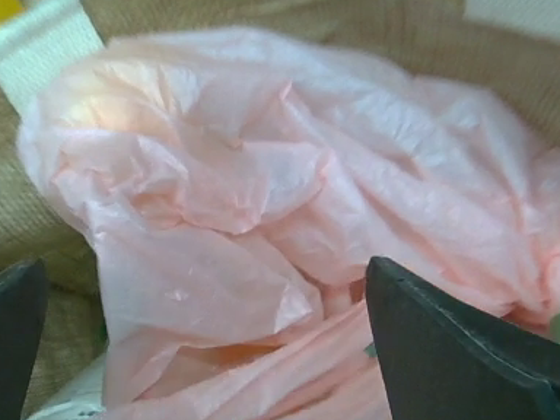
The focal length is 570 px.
**Question:** At what distance from the camera does point column 63, row 43 appear? (Unit: mm)
**Answer:** I'd say 180 mm.

**Question:** Figure out whether point column 446, row 232 or point column 88, row 204 is nearer the camera.
**Answer:** The closer one is point column 88, row 204.

**Question:** Distance, point column 521, row 298 to point column 528, row 8? (Unit: mm)
**Answer:** My estimate is 93 mm.

**Question:** How far away does point column 422, row 47 sit from the point where this was shot? (Unit: mm)
**Answer:** Close to 209 mm.

**Question:** Can you tell how far point column 521, row 298 is from the camera? (Unit: mm)
**Answer:** 198 mm or so.

